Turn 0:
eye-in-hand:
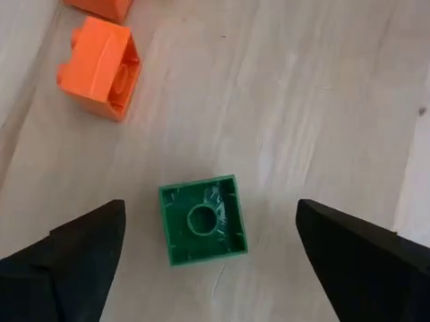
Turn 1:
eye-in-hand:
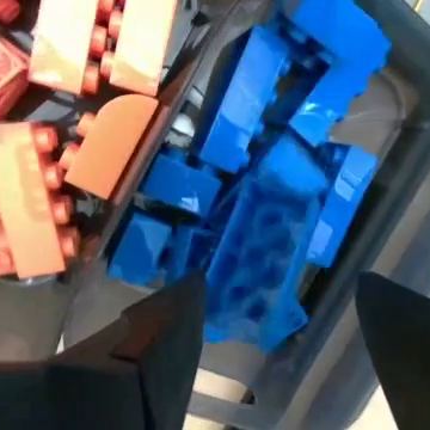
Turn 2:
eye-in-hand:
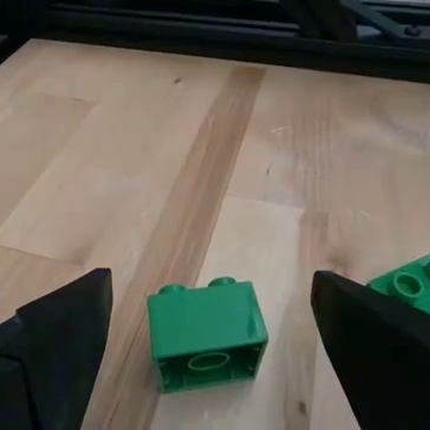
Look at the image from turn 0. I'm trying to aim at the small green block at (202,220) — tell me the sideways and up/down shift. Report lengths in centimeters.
0.4 cm to the left; 0.9 cm down.
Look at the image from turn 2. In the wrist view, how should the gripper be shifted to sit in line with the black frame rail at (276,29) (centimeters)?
5.1 cm to the right; 8.2 cm up.
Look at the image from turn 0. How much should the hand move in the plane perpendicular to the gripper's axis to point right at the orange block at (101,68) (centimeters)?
4.4 cm to the left; 5.0 cm up.
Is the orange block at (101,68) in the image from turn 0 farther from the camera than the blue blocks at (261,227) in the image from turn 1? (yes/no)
No.
